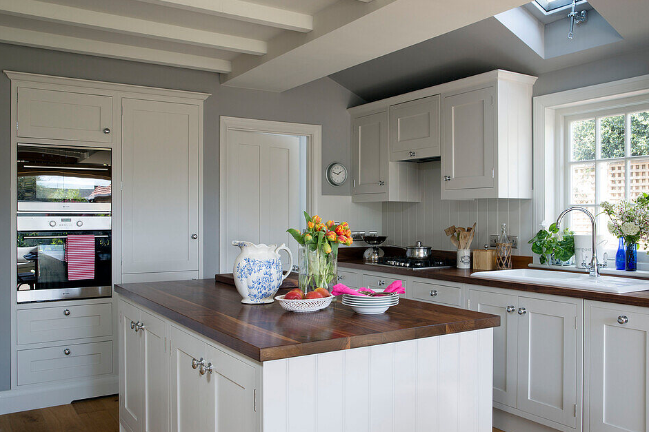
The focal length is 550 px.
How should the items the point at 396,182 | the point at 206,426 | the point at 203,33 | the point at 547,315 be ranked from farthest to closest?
the point at 396,182 > the point at 203,33 > the point at 547,315 > the point at 206,426

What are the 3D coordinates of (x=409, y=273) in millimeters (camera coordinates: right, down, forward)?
(632, 431, 4061)

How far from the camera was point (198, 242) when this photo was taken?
4559 millimetres

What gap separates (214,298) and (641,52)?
2874 mm

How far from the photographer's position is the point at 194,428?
2.14 metres

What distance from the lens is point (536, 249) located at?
3728mm

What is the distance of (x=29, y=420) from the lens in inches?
145

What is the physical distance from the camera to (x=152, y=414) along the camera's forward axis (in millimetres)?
2613

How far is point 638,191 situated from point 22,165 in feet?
13.6

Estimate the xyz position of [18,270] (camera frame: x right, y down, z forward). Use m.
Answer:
(-2.15, 0.38, 3.92)

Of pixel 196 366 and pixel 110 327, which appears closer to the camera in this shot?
pixel 196 366

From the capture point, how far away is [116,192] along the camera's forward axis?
13.8ft

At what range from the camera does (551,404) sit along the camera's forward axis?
10.1 feet

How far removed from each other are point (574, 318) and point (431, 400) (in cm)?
134

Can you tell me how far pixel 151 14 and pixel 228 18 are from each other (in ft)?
1.72

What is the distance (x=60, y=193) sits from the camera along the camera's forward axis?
4.02 m

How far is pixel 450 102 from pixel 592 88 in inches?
39.4

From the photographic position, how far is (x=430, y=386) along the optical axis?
6.54ft

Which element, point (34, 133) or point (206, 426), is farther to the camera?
point (34, 133)

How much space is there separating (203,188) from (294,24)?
5.76 feet

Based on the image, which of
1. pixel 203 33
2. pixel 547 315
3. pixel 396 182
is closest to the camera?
pixel 547 315

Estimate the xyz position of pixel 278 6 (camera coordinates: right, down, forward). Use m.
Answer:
(-0.28, -1.25, 3.29)

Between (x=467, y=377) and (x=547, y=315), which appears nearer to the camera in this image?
(x=467, y=377)
